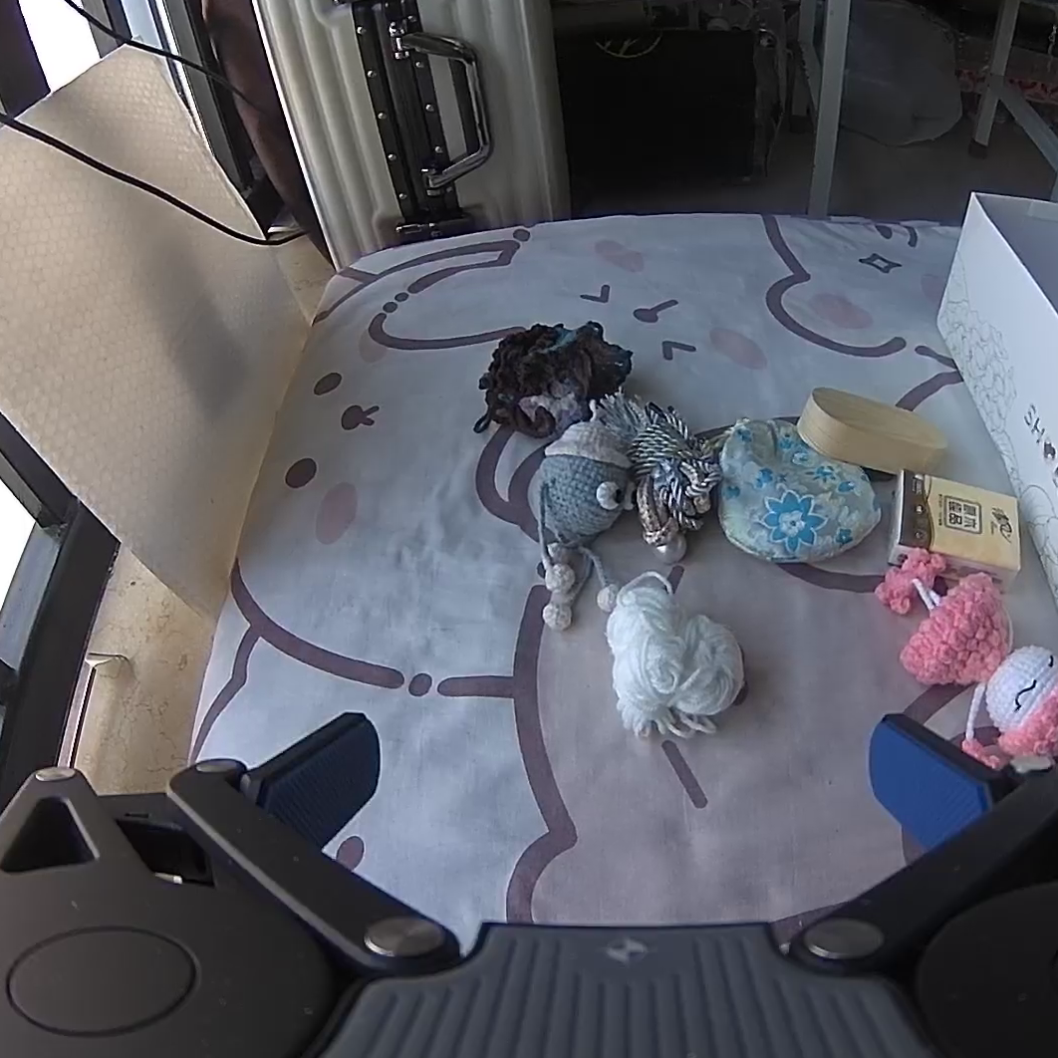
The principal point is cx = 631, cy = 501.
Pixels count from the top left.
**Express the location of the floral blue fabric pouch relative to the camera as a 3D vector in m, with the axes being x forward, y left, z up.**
(0.384, -0.087, 0.025)

